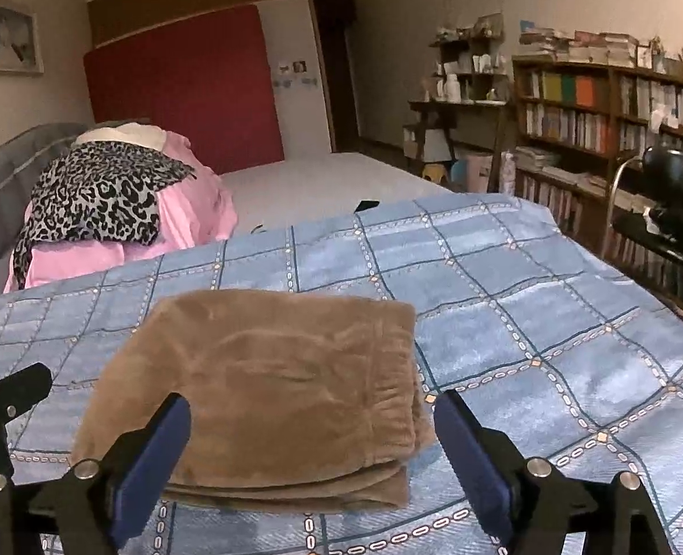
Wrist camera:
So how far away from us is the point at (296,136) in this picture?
Roughly 3606 millimeters from the viewpoint.
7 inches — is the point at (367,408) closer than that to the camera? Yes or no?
no
